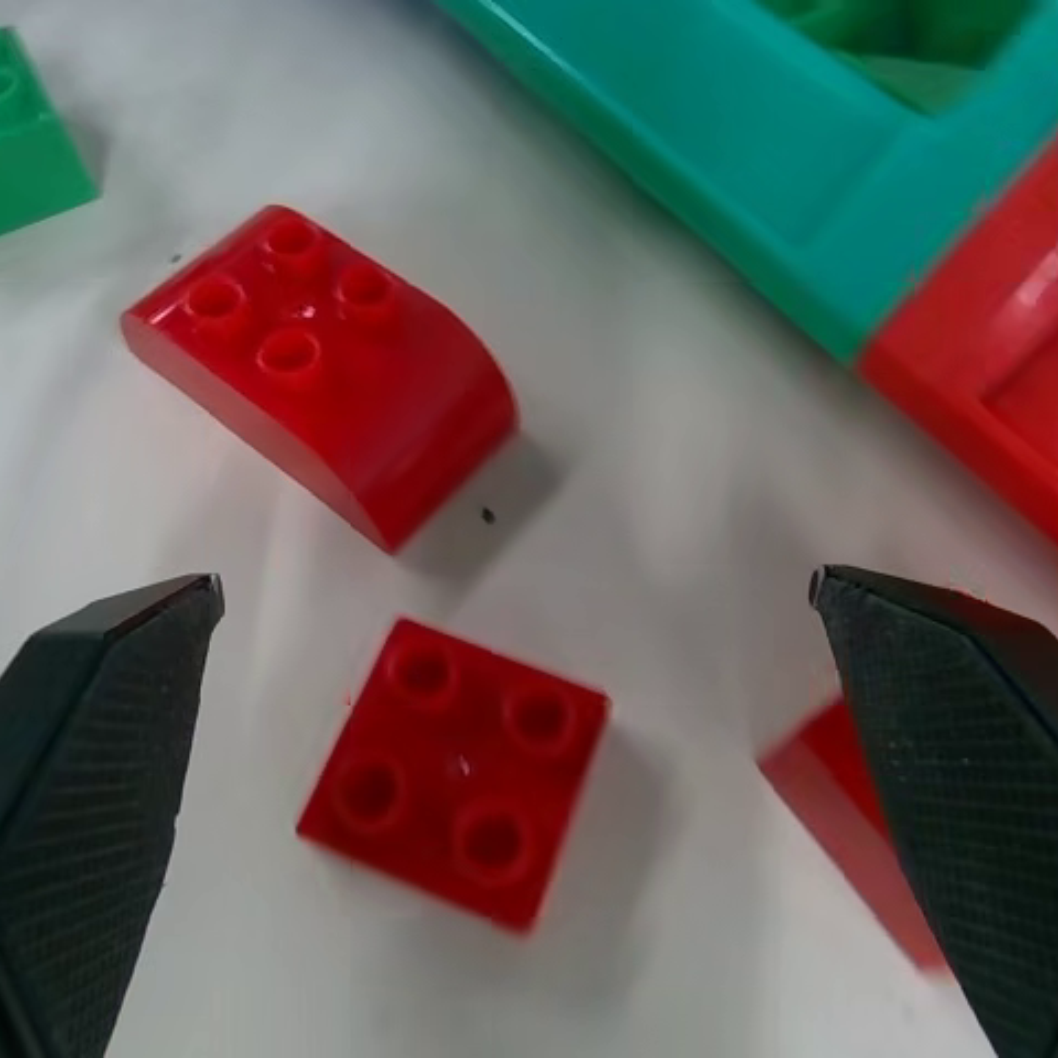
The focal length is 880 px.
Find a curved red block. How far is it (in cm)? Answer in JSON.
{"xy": [325, 369], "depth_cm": 12.9}
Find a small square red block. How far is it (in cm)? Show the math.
Location: (452, 774)
Edge pixels: (410, 885), (508, 660)
Size in pixels = √((508 - 410)² + (885 - 660)²) = 245 px
True size ≈ 3.0 cm
Depth = focal length · true size / size in pixels = 880 · 3.0 / 245 = 10.8 cm
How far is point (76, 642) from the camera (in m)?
0.07
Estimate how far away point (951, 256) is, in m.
0.11
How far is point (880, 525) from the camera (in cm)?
13.7
